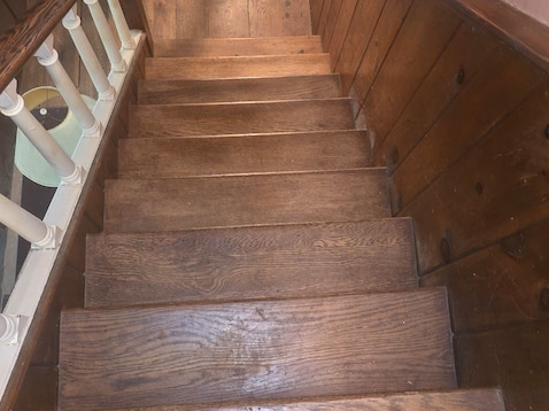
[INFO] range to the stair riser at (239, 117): 2.15 meters.
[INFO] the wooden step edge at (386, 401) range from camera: 1.25 meters.
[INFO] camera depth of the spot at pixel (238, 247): 1.63 meters.
